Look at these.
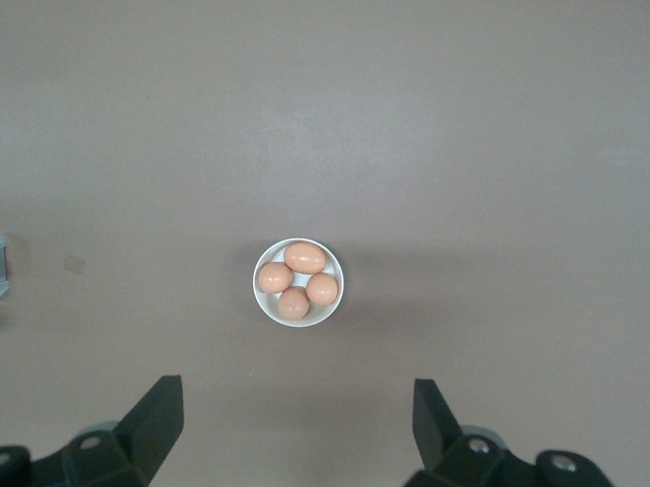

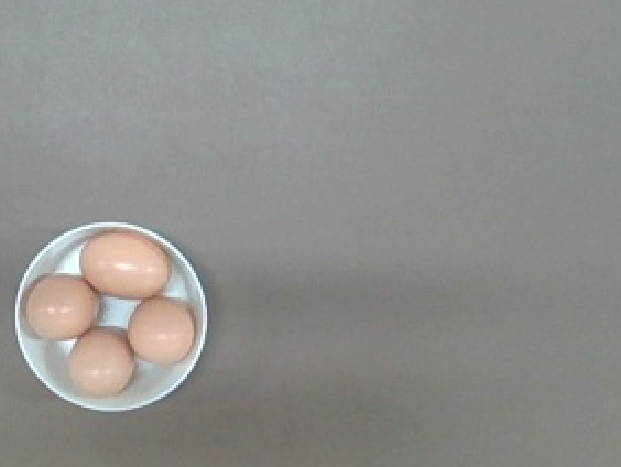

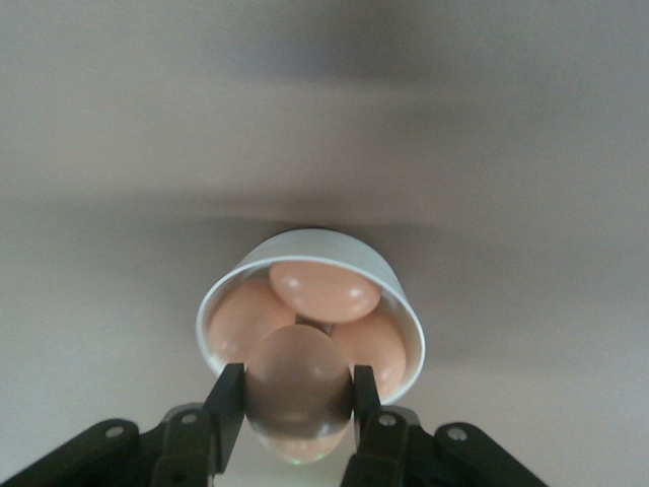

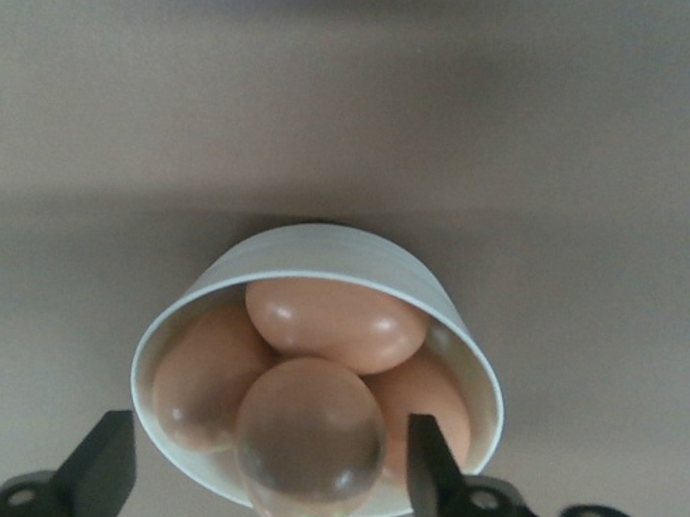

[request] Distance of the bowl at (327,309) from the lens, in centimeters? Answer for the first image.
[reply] I'd estimate 52.4cm.
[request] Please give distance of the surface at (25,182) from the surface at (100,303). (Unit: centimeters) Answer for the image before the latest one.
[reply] About 9.0cm apart.
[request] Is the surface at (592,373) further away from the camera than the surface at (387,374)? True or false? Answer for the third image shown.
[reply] true
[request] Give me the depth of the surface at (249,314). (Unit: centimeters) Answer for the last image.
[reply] That's 17.4cm.
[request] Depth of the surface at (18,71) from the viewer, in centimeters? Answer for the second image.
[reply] Estimated at 53.6cm.
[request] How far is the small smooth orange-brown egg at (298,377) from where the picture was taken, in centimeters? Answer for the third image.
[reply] I'd say 14.2cm.
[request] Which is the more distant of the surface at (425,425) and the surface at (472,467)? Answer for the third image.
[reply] Farther: the surface at (425,425)
